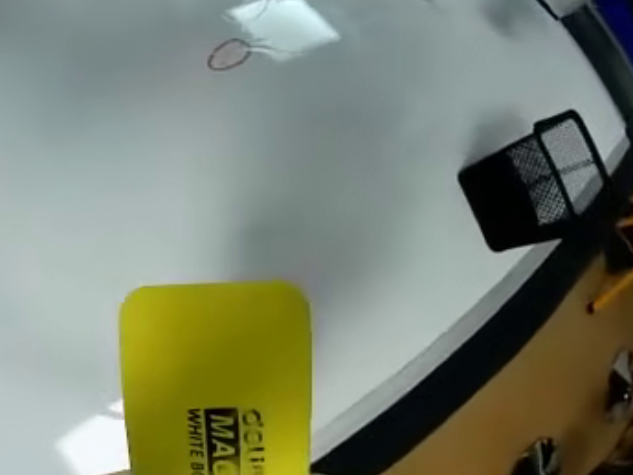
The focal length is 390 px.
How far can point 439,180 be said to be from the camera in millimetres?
298

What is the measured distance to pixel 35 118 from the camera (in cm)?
22.2

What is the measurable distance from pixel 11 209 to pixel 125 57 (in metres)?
0.143

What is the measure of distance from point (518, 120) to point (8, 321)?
47.4cm

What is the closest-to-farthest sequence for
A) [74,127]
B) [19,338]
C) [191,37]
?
[19,338] → [74,127] → [191,37]

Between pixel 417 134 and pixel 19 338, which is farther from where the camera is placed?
pixel 417 134

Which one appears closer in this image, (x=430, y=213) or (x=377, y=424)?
(x=377, y=424)

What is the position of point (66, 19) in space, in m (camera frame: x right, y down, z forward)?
(-0.192, -0.203, 0.245)

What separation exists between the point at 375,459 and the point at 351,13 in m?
0.370

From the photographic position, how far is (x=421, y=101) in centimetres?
31.1

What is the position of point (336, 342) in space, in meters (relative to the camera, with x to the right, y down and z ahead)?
(0.015, 0.068, 0.249)

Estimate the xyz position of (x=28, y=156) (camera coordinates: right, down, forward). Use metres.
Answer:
(-0.195, -0.068, 0.215)

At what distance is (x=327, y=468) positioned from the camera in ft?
0.775

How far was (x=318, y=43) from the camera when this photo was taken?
29.6 cm

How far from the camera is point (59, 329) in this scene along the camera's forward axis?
200 mm

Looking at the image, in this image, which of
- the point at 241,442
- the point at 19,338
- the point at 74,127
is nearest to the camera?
the point at 241,442

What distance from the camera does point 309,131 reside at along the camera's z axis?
0.274m

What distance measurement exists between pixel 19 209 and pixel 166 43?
0.551 ft

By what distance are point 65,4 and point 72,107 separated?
0.411ft

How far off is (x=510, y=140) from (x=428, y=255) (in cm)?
16.5

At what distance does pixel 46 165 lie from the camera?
218 millimetres

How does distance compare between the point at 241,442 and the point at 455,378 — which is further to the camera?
the point at 455,378

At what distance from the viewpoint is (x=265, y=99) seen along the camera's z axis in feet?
0.887
